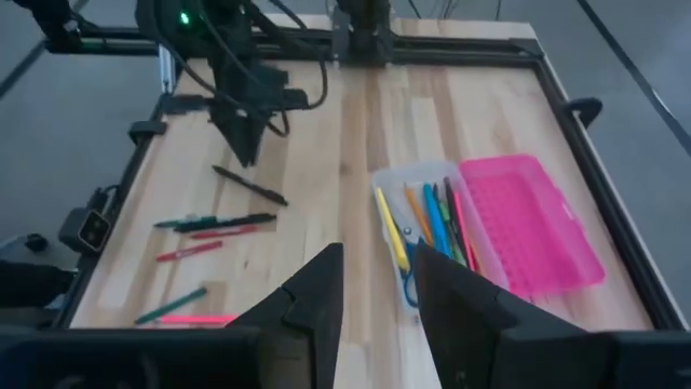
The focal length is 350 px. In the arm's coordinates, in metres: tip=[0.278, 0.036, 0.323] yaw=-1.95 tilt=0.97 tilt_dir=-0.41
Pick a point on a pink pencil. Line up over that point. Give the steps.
Pink pencil: pixel (171, 319)
Going straight down, the gripper lands at: (341, 388)
Offset right in the image ≈ -0.208 m
Offset up in the image ≈ 0.073 m
Image right, in the arm's axes = (cos(yaw), sin(yaw)) = (cos(-1.95), sin(-1.95)) = (-0.370, -0.929)
Image up, in the arm's axes = (-sin(yaw), cos(yaw)) = (0.929, -0.370)
Move = offset right × image right + offset up × image up = -0.208 × (-0.370, -0.929) + 0.073 × (0.929, -0.370) = (0.145, 0.166) m
Target = tip + move = (0.278, 0.036) + (0.145, 0.166) = (0.423, 0.202) m
Distance to move = √(0.145² + 0.166²) = 0.220 m
Lined up before moving (within 0.02 m)? 0.220 ≥ 0.02, so no
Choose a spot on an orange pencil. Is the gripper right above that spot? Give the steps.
Orange pencil: pixel (421, 217)
Going straight down, the gripper lands at: (341, 388)
Offset right in the image ≈ 0.113 m
Offset up in the image ≈ 0.218 m
Image right, in the arm's axes = (cos(yaw), sin(yaw)) = (cos(-1.95), sin(-1.95)) = (-0.370, -0.929)
Image up, in the arm's axes = (-sin(yaw), cos(yaw)) = (0.929, -0.370)
Move = offset right × image right + offset up × image up = 0.113 × (-0.370, -0.929) + 0.218 × (0.929, -0.370) = (0.161, -0.186) m
Target = tip + move = (0.278, 0.036) + (0.161, -0.186) = (0.439, -0.150) m
Distance to move = √(0.161² + (-0.186)²) = 0.246 m
Lined up (within 0.02 m)? 0.246 ≥ 0.02, so no
